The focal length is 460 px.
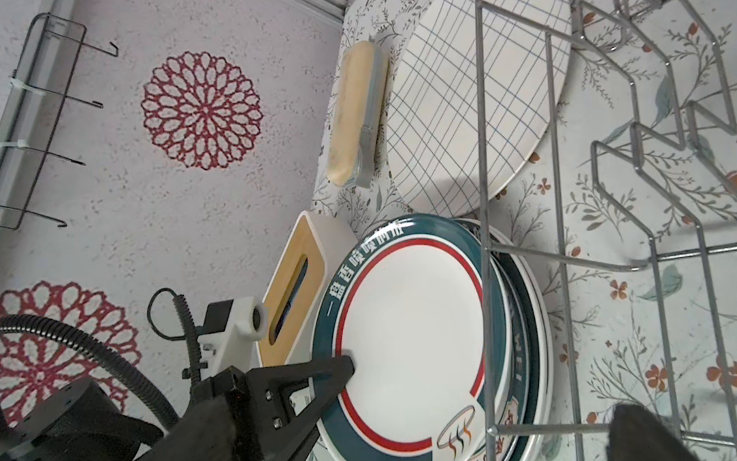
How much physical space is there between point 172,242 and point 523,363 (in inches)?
21.77

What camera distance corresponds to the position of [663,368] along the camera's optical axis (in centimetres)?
25.0

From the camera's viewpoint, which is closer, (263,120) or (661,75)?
(661,75)

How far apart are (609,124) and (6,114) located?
66.0cm

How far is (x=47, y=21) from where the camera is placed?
0.588 m

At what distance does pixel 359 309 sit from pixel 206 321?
13.6cm

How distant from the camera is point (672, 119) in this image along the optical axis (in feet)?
0.850

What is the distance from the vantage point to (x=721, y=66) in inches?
9.31

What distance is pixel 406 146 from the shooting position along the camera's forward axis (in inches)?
19.87

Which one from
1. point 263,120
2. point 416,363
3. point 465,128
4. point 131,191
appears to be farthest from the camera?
point 263,120

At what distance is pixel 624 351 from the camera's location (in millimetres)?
271

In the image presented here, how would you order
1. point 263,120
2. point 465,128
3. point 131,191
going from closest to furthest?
point 465,128 < point 131,191 < point 263,120

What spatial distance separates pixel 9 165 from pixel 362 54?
43.1 cm

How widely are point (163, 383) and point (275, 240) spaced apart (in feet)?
0.775

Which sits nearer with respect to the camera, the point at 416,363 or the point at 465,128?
the point at 416,363

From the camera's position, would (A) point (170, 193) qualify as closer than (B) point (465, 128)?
No

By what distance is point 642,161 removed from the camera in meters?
0.260

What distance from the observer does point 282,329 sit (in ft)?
1.853

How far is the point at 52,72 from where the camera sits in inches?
23.40

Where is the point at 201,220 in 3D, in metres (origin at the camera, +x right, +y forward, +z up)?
(-0.242, 0.715, 0.018)

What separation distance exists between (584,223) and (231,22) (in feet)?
2.123

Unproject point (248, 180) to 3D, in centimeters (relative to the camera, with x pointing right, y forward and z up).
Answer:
(-18.7, 74.9, 7.9)

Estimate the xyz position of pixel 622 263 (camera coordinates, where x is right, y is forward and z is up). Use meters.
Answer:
(0.162, 0.278, -0.020)
